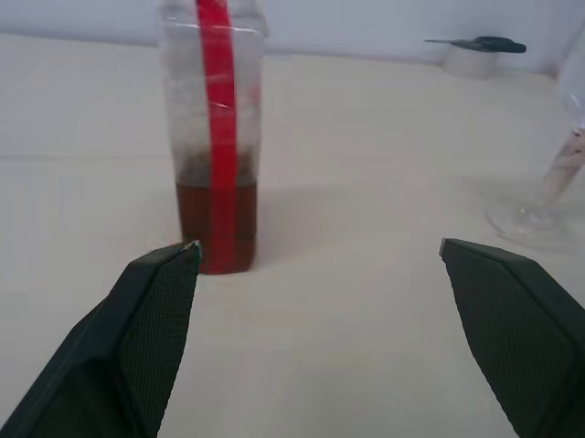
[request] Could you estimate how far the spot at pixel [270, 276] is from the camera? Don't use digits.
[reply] twenty centimetres
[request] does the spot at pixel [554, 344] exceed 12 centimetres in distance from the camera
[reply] no
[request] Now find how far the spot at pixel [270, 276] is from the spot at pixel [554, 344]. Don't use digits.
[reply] fifteen centimetres
